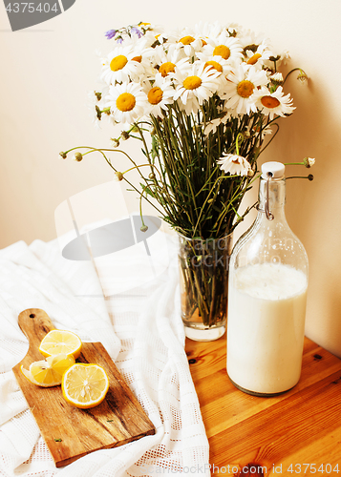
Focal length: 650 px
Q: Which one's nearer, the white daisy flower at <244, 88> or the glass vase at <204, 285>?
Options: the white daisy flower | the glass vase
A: the white daisy flower
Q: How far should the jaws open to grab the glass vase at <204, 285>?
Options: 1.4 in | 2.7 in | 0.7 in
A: 2.7 in
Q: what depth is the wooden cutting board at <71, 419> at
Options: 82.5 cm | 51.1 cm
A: 82.5 cm
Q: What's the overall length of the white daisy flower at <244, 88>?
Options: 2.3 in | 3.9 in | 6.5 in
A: 2.3 in
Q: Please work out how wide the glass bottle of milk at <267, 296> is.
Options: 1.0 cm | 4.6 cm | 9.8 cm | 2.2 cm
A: 9.8 cm
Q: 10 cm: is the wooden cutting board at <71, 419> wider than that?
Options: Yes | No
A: Yes
